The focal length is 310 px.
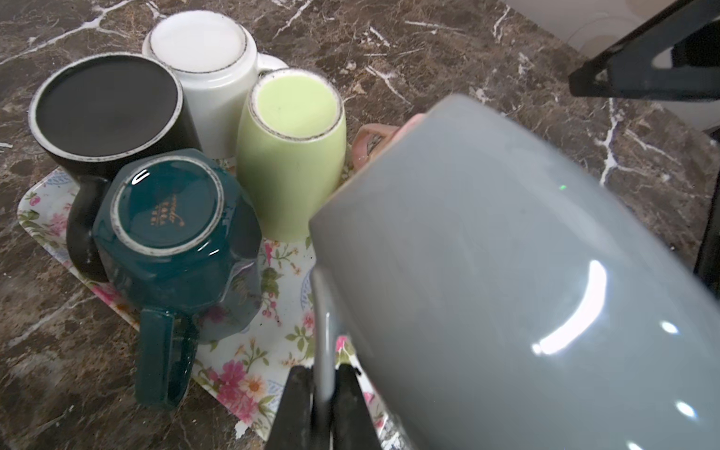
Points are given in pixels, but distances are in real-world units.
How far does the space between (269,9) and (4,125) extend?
298 millimetres

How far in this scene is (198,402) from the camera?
0.656 ft

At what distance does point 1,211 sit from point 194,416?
21.0cm

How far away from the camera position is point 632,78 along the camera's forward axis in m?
0.159

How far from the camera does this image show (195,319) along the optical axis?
0.156 m

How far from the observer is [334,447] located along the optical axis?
0.240 ft

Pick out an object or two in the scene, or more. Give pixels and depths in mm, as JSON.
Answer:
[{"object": "teal mug", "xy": [176, 239], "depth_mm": 124}]

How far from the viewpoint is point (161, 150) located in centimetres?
15.9

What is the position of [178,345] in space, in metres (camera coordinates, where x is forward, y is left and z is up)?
(0.154, 0.093, -0.058)

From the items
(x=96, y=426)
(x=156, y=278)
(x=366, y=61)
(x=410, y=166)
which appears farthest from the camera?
(x=366, y=61)

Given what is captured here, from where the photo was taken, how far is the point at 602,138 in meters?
0.413

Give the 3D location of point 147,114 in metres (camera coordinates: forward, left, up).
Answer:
(0.162, 0.121, 0.059)

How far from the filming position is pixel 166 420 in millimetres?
192

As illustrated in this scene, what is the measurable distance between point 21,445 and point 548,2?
76.8 cm

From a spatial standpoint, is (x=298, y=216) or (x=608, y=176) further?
(x=608, y=176)

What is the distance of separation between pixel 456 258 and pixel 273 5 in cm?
43.0

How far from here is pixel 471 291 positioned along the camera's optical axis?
70mm

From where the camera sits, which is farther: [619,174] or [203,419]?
[619,174]
